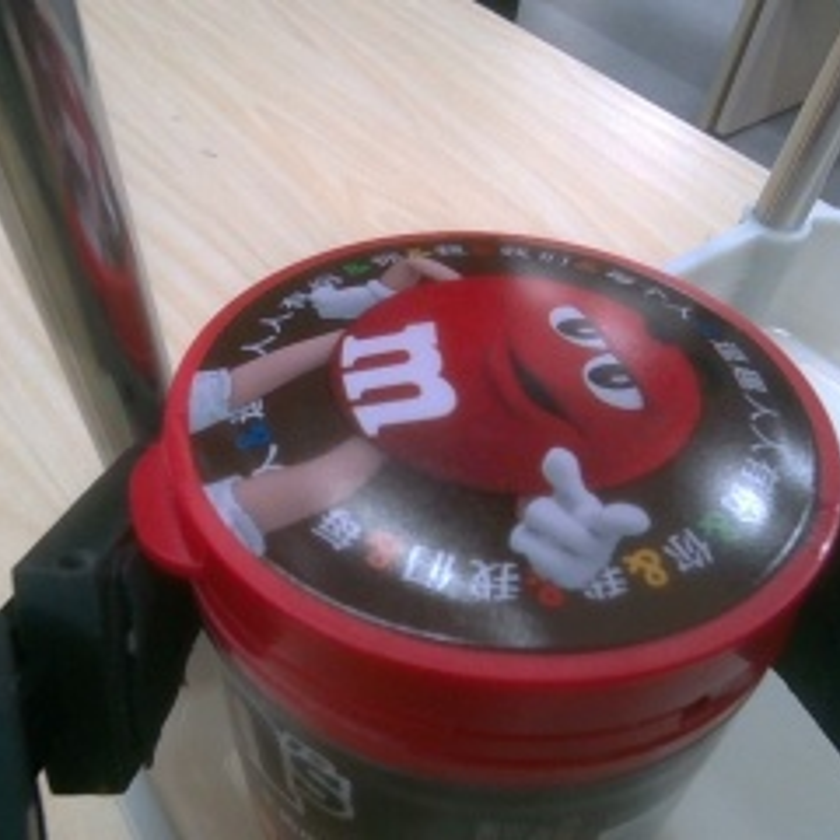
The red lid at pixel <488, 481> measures 6.1 centimeters across.
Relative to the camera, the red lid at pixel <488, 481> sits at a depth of 6.9 centimeters.
